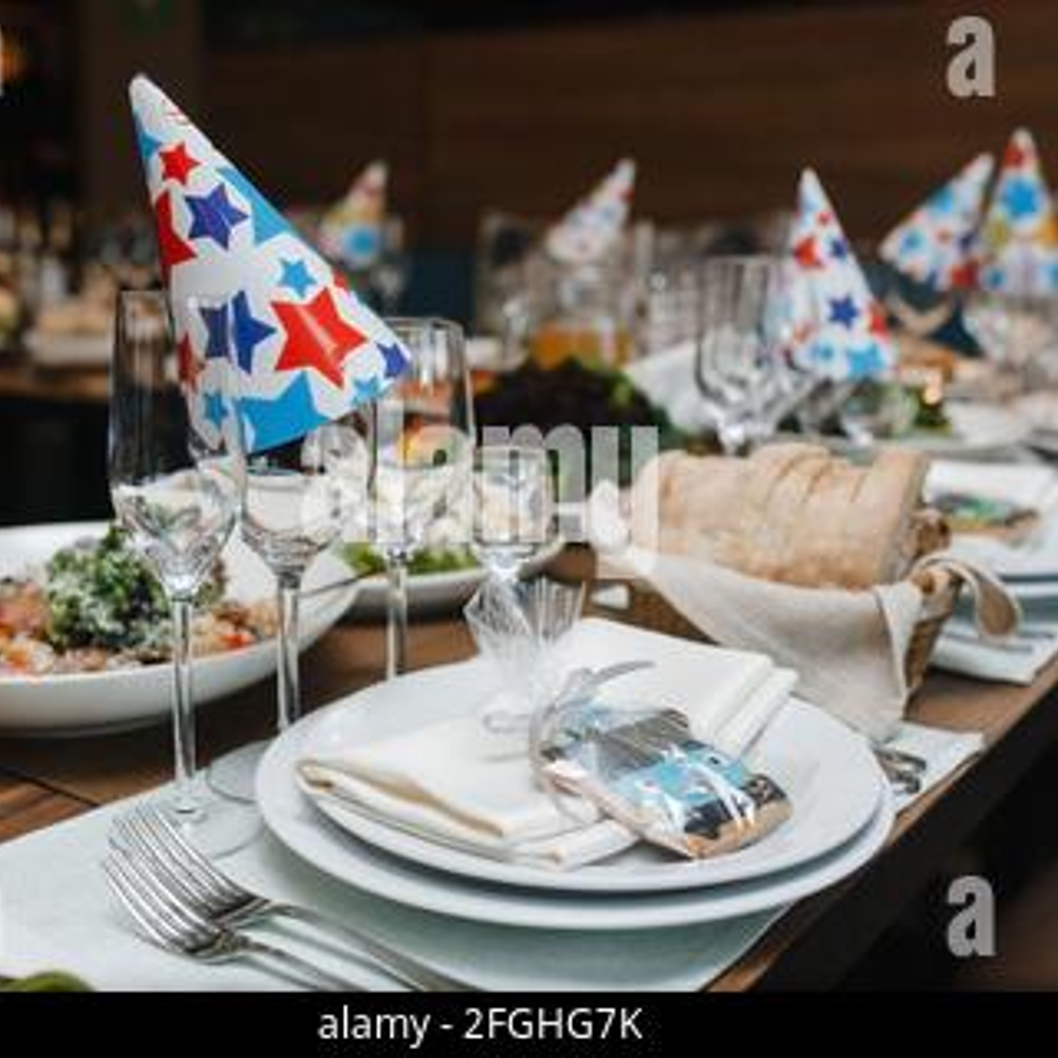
Width of the wine glass seen at (170, 504) please. It's about 2.2in across.
How long is the white folded napkin seen at (497, 765) please? 8.2in, roughly.
Distance of the white folded napkin seen at (497, 765) from the lens? About 39.0in.
Along the viewing direction, how far away is the plate of food seen at (38, 629)? I'd say 46.4in.
How long does the white plate seen at (530, 900) measure from end to end? Probably 9.7in.
Measure how far the white plate seen at (530, 900) and the shallow white bowl seen at (44, 695) are from each other. It's about 11.1in.
How long is the wine glass seen at (170, 504) at its longest point? I'd put the wine glass seen at (170, 504) at 9.7in.
